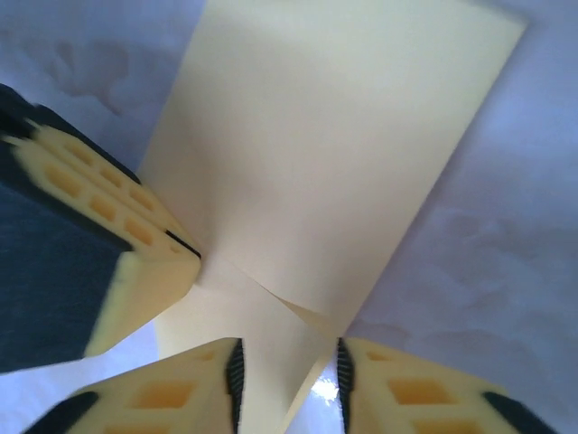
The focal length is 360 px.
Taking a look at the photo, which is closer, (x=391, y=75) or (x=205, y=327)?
(x=391, y=75)

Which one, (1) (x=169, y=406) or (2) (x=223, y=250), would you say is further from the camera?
(2) (x=223, y=250)

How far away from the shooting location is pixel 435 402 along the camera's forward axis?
0.069 m

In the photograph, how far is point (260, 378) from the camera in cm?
12.7

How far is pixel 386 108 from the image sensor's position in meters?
0.112

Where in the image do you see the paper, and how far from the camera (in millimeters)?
(334, 154), 117 millimeters

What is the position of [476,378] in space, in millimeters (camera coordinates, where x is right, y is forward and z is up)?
(36, 68, -31)

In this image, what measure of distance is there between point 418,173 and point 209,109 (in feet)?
0.253

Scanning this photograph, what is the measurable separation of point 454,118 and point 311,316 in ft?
0.254

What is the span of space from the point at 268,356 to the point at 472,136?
9.8 cm

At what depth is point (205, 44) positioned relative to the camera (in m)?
0.131

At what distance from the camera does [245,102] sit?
126mm

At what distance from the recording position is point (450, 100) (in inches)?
4.21

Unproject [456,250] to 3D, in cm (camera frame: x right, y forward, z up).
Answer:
(5.1, 10.7, -0.9)

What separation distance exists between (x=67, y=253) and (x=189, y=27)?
96 millimetres

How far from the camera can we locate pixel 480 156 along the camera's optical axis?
105 millimetres

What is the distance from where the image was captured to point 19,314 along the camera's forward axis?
0.271 ft

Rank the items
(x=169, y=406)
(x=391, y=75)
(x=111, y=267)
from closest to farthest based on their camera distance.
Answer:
(x=169, y=406) < (x=111, y=267) < (x=391, y=75)
